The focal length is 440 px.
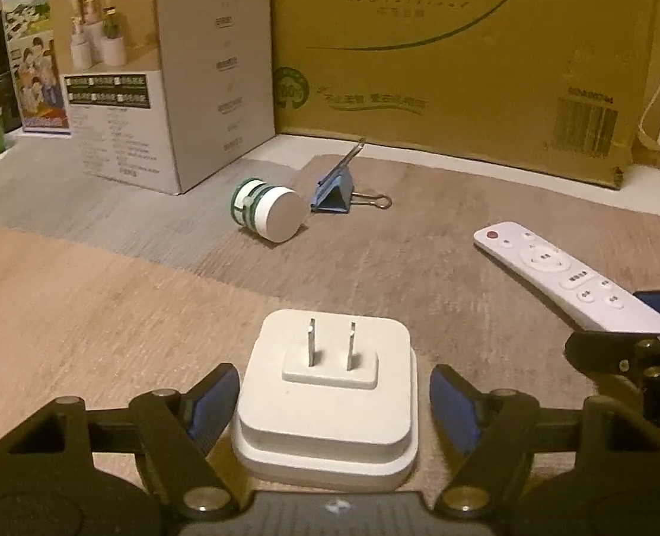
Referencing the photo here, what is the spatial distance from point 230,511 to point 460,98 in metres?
0.34

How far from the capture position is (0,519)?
0.144 feet

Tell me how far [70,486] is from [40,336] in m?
0.17

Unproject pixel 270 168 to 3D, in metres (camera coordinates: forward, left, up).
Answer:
(0.329, 0.046, 0.076)

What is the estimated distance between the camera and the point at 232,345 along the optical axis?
190 millimetres

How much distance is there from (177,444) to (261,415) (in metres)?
0.05

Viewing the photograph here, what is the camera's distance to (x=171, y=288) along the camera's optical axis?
8.66 inches

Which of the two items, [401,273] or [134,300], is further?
[401,273]

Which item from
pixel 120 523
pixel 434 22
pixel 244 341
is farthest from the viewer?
pixel 434 22

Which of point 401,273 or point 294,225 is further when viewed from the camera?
point 294,225

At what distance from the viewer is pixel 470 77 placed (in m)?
0.31

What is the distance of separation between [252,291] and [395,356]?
102 millimetres

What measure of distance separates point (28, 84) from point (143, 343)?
43.3 centimetres

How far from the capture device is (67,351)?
181 millimetres

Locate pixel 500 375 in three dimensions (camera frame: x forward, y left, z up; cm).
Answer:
(17.5, -7.2, -4.6)

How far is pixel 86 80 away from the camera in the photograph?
0.28 m

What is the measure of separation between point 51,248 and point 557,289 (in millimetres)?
301

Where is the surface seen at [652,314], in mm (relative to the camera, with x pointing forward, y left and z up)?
(172, -157, -23)

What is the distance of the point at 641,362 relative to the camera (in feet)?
0.43

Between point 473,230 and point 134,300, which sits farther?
point 473,230

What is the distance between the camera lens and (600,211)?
0.29 m

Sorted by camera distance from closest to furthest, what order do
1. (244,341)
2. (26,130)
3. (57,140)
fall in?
(244,341) < (57,140) < (26,130)

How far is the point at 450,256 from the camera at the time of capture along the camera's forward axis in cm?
24.2
